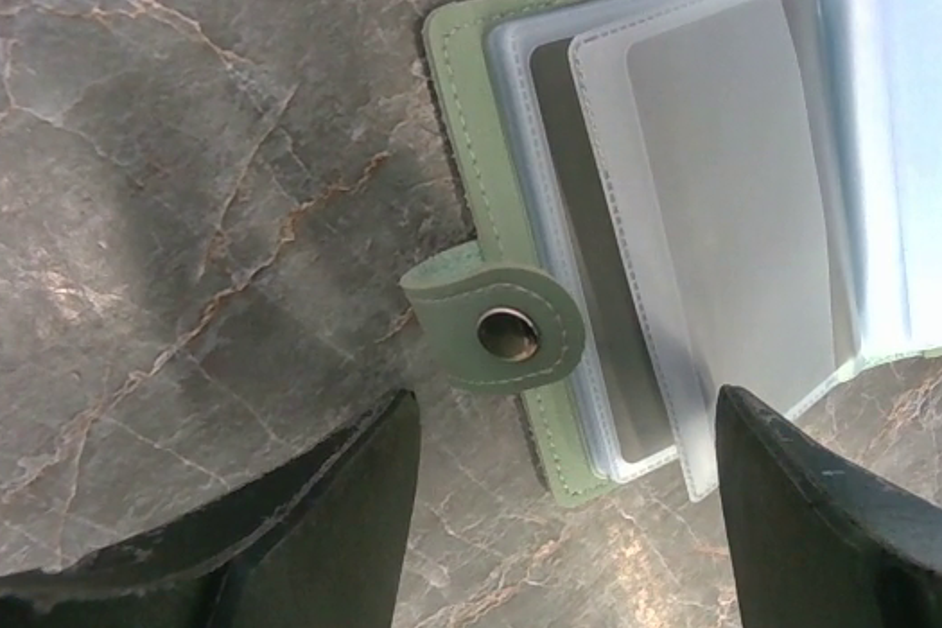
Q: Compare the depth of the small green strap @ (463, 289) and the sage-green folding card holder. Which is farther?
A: The sage-green folding card holder, I'd say.
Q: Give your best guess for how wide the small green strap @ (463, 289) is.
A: roughly 0.026m
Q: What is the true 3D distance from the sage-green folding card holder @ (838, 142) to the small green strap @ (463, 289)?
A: Estimated: 0.090m.
